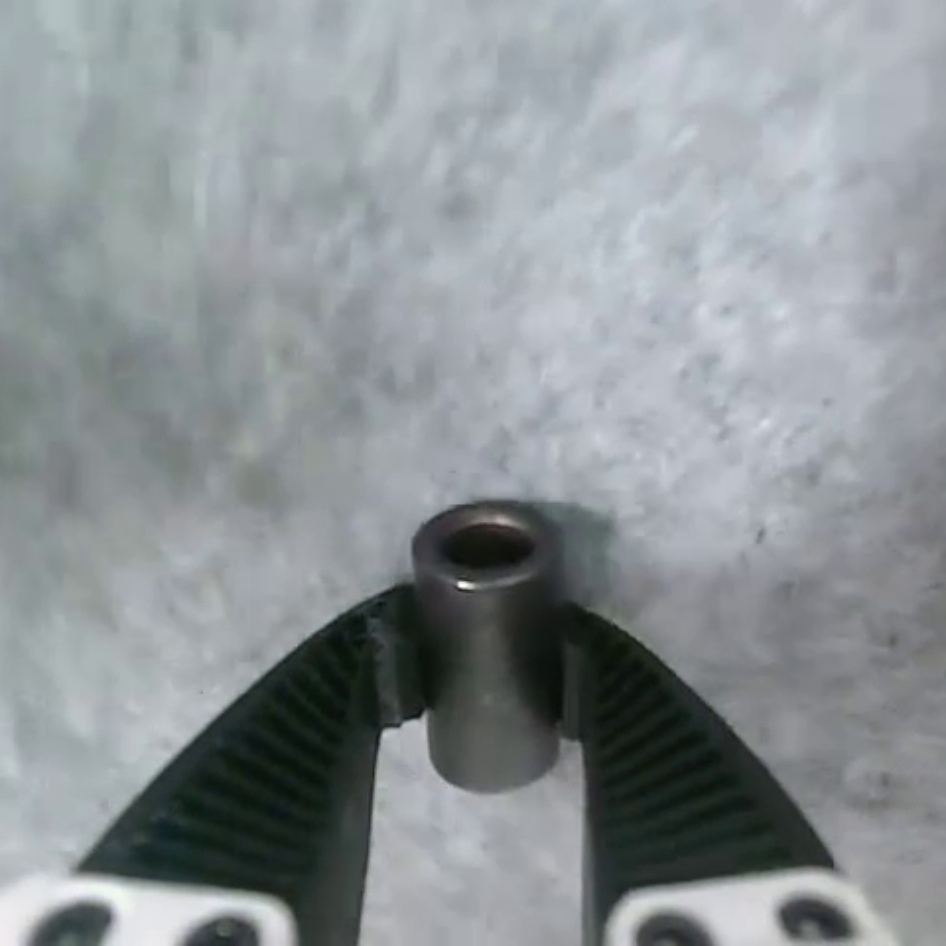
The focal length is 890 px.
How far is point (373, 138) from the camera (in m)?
0.096
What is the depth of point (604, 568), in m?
0.121
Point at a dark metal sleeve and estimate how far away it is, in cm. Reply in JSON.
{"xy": [485, 641], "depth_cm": 10.7}
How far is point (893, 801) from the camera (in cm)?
14.0
